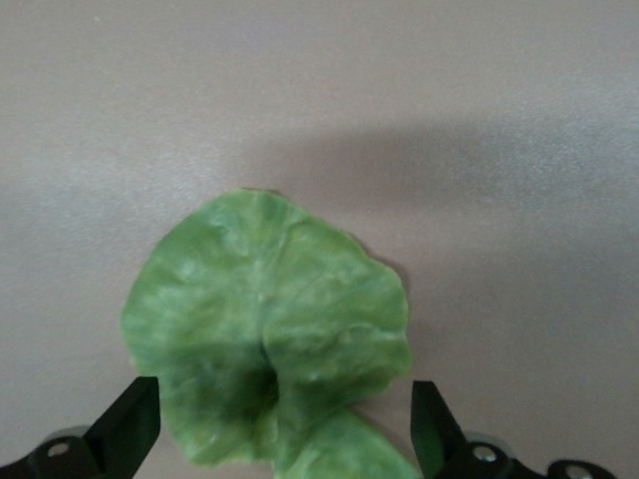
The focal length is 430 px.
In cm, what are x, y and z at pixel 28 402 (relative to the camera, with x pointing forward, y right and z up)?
(17.7, -12.3, -6.9)

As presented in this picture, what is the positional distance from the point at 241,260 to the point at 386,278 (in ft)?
0.178

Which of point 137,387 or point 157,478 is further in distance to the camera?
point 157,478

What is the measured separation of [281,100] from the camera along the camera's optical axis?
16.2 cm

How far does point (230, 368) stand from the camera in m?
0.162

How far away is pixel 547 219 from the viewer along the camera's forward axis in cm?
16.7

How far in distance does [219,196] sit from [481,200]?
10.0 cm

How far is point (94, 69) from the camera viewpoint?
16.0 cm

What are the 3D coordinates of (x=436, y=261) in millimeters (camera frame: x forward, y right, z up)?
(170, 46, -9)

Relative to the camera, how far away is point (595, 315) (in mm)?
172

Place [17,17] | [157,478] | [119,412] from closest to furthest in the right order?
[119,412]
[17,17]
[157,478]

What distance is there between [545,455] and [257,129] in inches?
7.03

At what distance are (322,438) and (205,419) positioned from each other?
0.150ft

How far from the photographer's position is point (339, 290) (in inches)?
6.23

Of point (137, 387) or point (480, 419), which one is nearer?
point (137, 387)

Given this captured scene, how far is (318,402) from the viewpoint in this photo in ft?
0.527

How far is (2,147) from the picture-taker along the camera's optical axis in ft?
0.538
